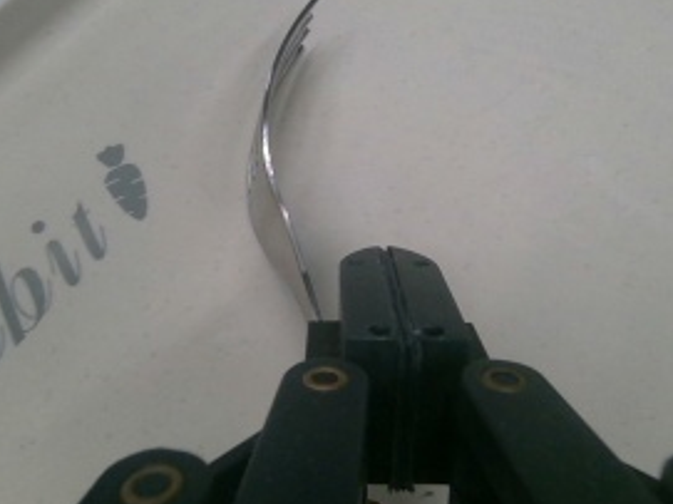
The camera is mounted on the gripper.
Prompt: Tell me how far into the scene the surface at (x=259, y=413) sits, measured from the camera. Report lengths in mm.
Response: It's roughly 111 mm from the lens.

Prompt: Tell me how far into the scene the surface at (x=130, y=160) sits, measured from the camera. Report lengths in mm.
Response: It's roughly 127 mm from the lens.

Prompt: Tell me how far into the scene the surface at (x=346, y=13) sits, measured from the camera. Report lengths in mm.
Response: It's roughly 141 mm from the lens.

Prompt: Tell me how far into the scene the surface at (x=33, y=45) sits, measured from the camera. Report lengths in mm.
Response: It's roughly 132 mm from the lens.

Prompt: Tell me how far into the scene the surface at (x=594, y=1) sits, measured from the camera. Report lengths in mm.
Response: It's roughly 145 mm from the lens.

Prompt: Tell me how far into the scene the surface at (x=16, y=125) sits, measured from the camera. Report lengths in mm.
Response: It's roughly 128 mm from the lens.

